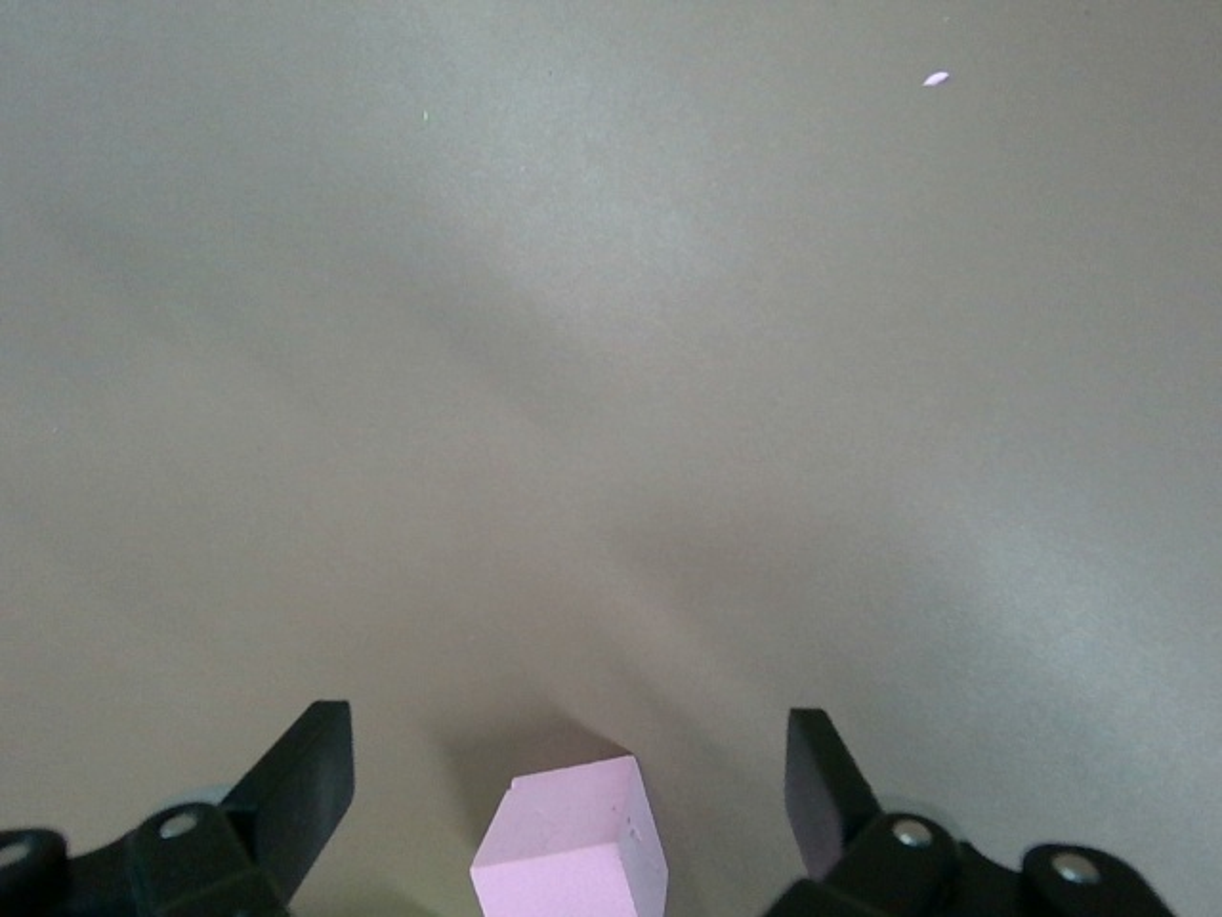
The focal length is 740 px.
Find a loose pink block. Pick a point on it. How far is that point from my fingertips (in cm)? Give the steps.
Where the fingertips would meet: pixel (570, 746), depth ~ 16.4 cm
Loose pink block: pixel (568, 841), depth ~ 28.7 cm
Forward = object depth - fingertip depth = 28.7 - 16.4 = 12.3 cm
Right of the fingertips ~ -0.9 cm
Down from the fingertips ~ 8.4 cm
Distance = sqrt(forward**2 + right**2 + down**2) = sqrt(12.3**2 + (-0.9)**2 + 8.4**2) = 14.9 cm
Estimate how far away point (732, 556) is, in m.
0.322
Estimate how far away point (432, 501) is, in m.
0.336
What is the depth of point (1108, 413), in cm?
29.5
